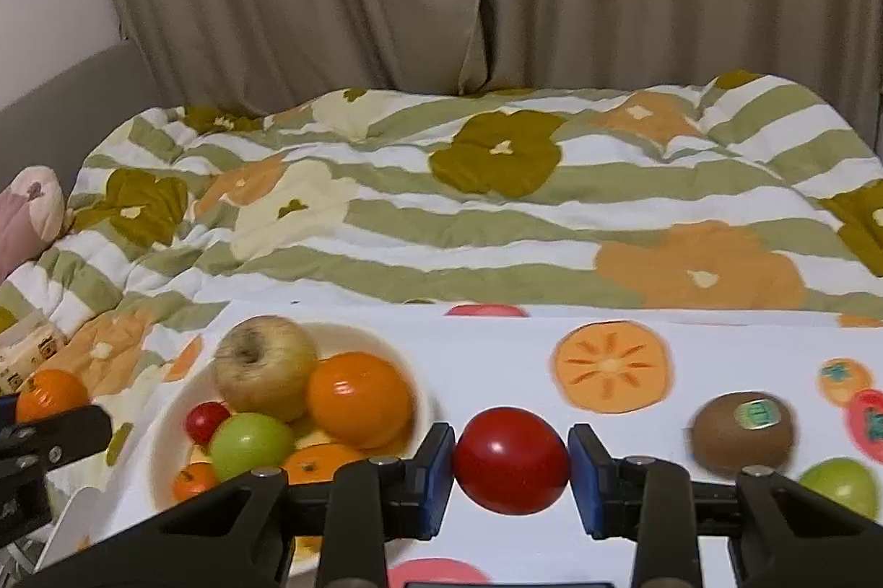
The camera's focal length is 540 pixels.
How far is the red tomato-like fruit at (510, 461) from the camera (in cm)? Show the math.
Physical size: about 2.8 cm
Edges: (460, 436), (563, 488)
Size in the image = sqrt((563 - 460)^2 + (488 - 436)^2) = 115 px
Distance = focal length * physical size / size in the image = 540 * 2.8 / 115 = 13.1 cm
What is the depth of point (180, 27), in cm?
122.7
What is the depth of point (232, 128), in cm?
132.7
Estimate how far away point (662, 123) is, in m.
1.036
